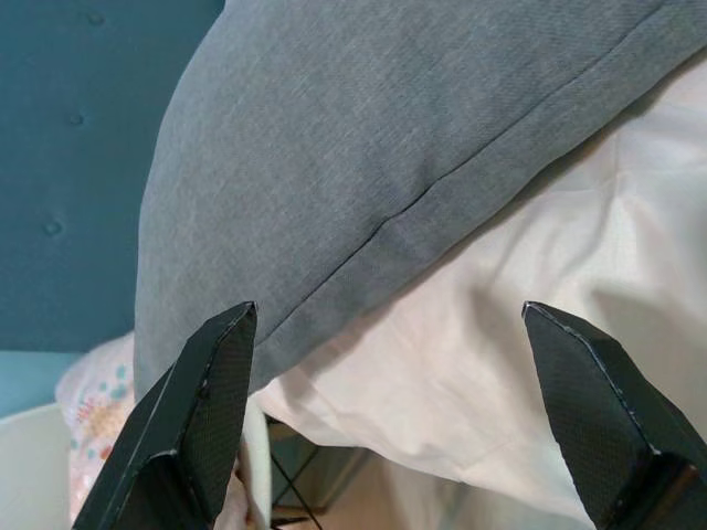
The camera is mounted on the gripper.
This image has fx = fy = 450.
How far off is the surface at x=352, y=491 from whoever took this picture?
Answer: 89.4 centimeters
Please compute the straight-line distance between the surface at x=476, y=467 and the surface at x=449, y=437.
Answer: 2.0 centimeters
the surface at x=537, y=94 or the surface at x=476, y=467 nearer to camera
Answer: the surface at x=537, y=94
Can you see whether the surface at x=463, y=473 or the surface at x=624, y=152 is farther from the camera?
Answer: the surface at x=463, y=473
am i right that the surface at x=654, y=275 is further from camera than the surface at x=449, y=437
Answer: no
